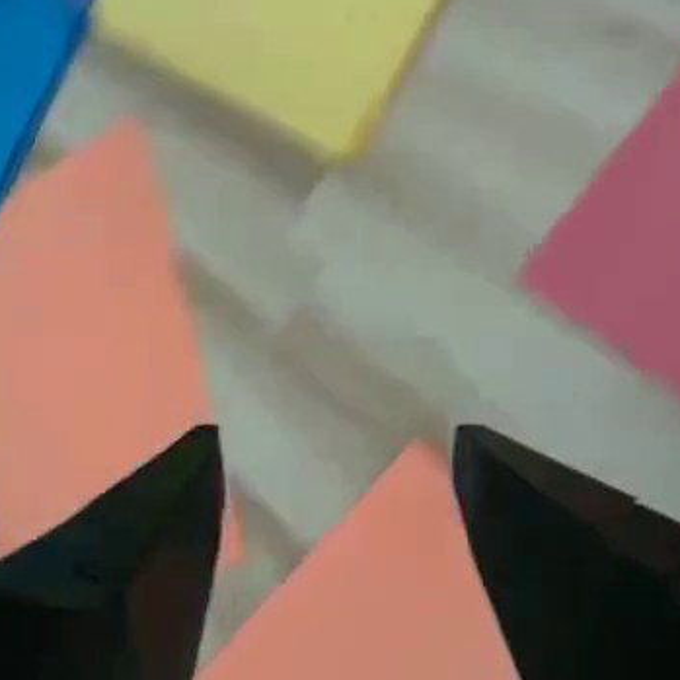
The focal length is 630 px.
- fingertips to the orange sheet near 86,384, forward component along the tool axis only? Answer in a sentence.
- For the fingertips to be even with the orange sheet near 86,384, the arm must advance 30.8 centimeters.
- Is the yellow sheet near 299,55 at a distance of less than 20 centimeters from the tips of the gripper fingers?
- No
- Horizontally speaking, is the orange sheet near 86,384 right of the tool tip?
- No
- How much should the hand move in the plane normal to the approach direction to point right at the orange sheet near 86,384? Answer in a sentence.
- To center the orange sheet near 86,384 on the tool axis, the gripper moves 15.4 centimeters to the left and 12.2 centimeters down.
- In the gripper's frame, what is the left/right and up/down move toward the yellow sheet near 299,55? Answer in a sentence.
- The alignment correction needed for the yellow sheet near 299,55 in the end effector's frame is 0.6 centimeters to the left and 8.7 centimeters up.
